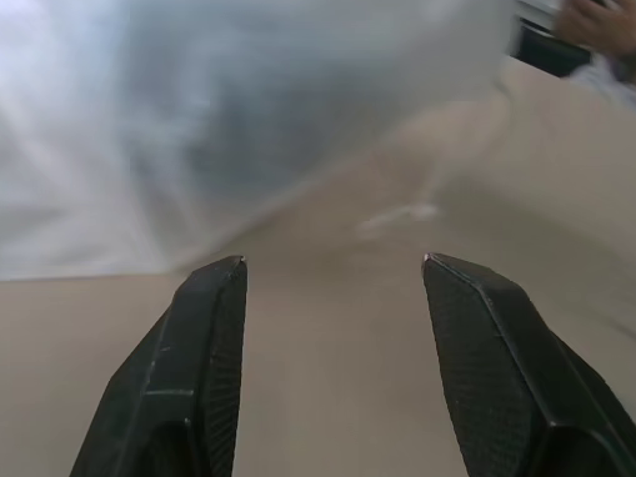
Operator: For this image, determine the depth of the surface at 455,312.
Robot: 8.6 cm
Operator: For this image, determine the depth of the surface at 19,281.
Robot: 17.0 cm
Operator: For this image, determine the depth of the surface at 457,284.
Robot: 8.5 cm
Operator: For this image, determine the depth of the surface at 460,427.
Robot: 8.1 cm
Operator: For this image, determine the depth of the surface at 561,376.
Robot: 6.3 cm
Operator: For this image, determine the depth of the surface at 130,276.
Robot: 18.4 cm
